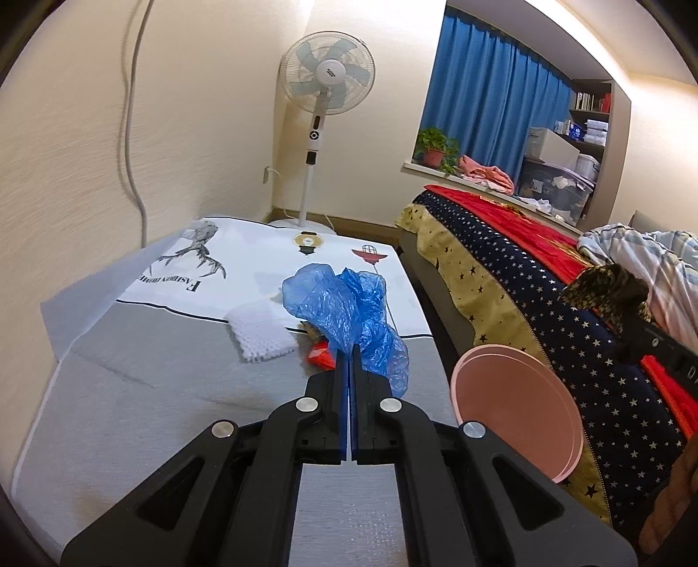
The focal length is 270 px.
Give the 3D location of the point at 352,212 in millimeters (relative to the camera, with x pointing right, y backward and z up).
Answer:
(19, -1630, 451)

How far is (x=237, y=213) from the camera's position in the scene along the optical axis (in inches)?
35.76

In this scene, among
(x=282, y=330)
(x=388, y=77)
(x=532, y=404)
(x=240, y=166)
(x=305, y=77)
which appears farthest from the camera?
(x=388, y=77)

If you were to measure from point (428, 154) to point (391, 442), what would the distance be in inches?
76.51

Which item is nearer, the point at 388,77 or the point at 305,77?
the point at 305,77

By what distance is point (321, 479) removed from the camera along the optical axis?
181mm

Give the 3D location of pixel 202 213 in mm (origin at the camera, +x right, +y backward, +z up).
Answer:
(-374, -594, 181)

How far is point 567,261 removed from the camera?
445mm

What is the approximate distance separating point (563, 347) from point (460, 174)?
1.71 meters

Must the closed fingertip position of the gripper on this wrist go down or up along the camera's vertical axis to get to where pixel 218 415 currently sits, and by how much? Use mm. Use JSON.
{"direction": "down", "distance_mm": 88}

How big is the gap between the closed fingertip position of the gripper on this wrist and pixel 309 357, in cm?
17.5

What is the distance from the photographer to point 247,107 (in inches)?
27.35

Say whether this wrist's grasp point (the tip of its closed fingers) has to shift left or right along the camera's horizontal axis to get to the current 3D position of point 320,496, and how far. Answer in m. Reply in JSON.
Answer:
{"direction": "left", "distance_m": 0.023}

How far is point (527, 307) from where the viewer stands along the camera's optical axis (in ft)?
1.44

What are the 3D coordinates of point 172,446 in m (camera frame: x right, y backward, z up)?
(-0.155, -0.165, -0.142)

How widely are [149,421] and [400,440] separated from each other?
24.4 cm

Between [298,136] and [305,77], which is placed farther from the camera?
[298,136]

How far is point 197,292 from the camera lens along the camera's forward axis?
354mm

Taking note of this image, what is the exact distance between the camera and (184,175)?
448mm

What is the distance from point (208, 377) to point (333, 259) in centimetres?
33.6

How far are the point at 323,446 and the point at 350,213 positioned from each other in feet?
5.37

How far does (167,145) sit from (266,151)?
0.85m

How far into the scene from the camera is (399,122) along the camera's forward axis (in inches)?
53.06

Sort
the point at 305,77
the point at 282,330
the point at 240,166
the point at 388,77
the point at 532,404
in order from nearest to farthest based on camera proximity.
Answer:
the point at 282,330, the point at 532,404, the point at 240,166, the point at 305,77, the point at 388,77

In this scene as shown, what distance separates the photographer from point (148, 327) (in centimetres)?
26.9

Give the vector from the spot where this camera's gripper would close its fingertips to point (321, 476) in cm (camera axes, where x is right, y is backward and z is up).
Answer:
(-2.3, -5.4, -12.6)

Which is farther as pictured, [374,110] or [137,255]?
[374,110]
